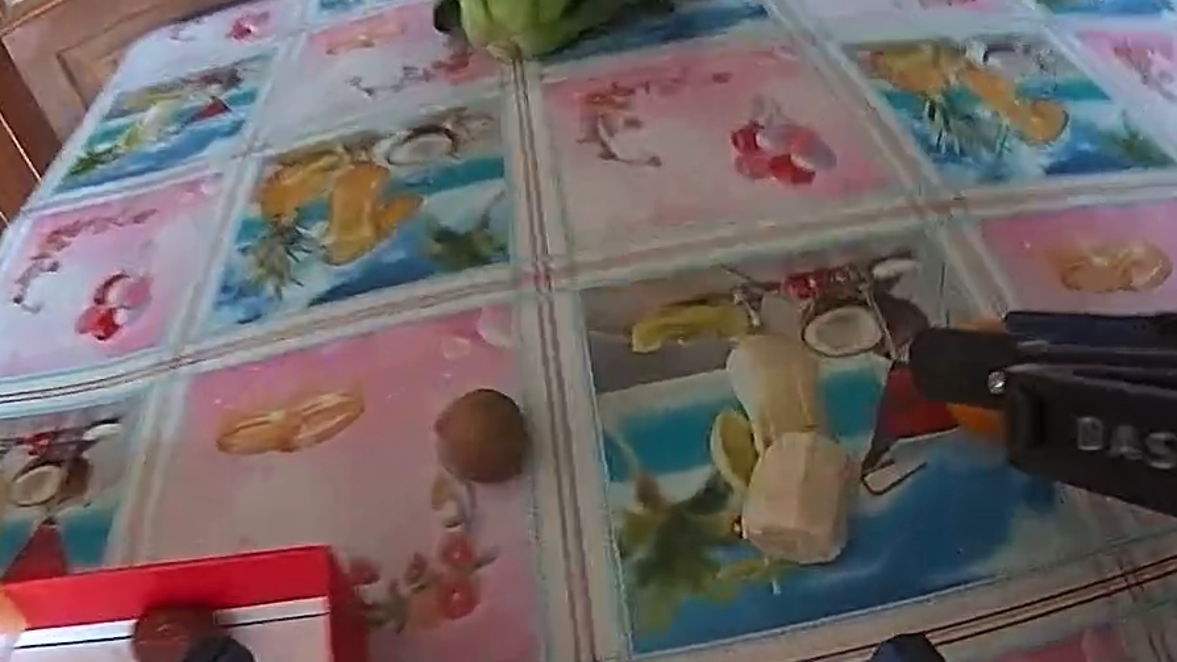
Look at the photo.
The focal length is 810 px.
Prompt: Determine whether the small brown round fruit at (483, 441) is narrower than 0.06m.
Response: yes

